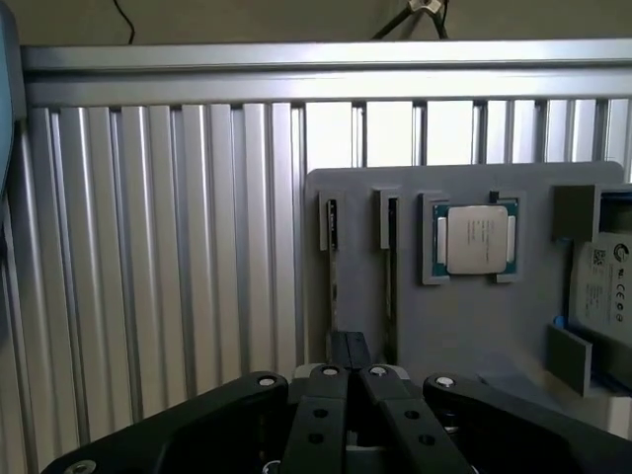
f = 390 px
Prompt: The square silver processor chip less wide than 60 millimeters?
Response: yes

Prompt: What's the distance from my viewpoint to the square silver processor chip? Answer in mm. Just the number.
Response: 239

